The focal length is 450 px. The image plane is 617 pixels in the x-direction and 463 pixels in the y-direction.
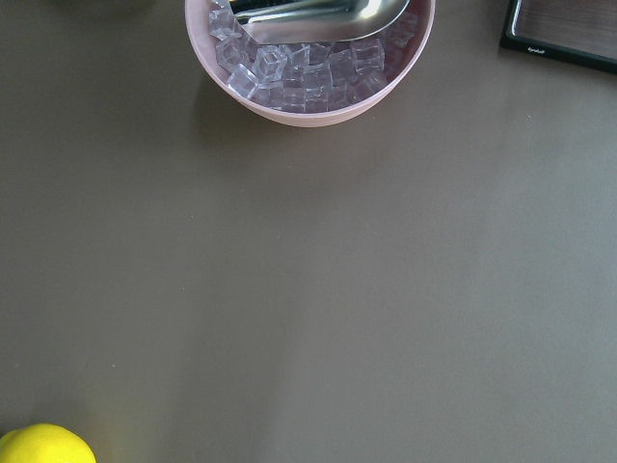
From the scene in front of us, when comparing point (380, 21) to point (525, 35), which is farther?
point (525, 35)

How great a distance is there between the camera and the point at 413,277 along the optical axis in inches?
16.07

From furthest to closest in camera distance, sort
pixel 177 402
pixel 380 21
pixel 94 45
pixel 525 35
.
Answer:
1. pixel 94 45
2. pixel 525 35
3. pixel 177 402
4. pixel 380 21

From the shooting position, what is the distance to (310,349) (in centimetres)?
40.3

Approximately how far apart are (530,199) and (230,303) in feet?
0.965

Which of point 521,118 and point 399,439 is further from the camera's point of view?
point 521,118

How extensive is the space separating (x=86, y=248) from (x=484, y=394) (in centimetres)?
39.0

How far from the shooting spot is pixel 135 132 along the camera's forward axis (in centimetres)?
44.2

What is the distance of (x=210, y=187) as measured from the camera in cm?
43.0

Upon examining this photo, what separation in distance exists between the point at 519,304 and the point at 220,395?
0.281 metres

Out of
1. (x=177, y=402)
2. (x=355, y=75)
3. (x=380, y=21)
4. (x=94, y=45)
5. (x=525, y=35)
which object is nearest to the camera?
(x=380, y=21)

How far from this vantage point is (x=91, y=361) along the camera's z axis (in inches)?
16.19

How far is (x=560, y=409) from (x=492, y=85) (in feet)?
0.991

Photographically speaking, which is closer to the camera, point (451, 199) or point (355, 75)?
point (355, 75)

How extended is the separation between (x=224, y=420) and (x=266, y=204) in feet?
0.651

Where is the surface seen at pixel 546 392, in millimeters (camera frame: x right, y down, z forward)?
(206, 141, 388)

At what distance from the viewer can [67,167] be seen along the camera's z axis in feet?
1.444

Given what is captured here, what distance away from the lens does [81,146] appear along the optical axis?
1.452 feet

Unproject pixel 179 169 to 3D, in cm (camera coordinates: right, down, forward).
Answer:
(-12.6, -5.9, 43.4)

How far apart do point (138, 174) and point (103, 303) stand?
12.7 centimetres

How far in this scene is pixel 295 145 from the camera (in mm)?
432

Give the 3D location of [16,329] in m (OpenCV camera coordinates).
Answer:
(-0.276, 0.094, 0.419)

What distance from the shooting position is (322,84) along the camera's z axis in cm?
37.8
